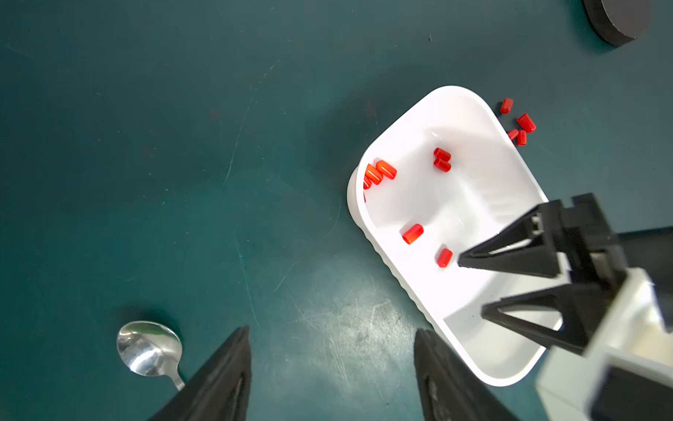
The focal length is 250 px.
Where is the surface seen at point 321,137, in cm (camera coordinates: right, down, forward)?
(-1.5, -7.0, 25.3)

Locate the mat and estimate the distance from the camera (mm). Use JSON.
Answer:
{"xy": [139, 143], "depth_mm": 212}

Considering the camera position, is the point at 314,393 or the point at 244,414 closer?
the point at 244,414

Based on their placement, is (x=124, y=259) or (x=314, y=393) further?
(x=314, y=393)

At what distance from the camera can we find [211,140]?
0.226 m

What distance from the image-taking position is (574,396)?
12.2cm

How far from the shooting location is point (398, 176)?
0.272 metres

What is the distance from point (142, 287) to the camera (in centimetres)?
20.9

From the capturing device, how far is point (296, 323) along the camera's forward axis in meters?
0.241

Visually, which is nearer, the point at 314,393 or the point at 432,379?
the point at 432,379

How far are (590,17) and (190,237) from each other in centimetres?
59.5

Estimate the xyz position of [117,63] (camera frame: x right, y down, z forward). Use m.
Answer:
(-0.187, -0.118, 0.209)

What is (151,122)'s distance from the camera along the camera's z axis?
8.44 inches

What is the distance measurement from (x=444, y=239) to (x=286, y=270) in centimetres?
18.0

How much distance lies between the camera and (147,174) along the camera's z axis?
213 mm

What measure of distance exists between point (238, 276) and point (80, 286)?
119mm

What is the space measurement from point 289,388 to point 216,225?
159 mm

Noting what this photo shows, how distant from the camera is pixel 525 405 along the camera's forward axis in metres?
0.309
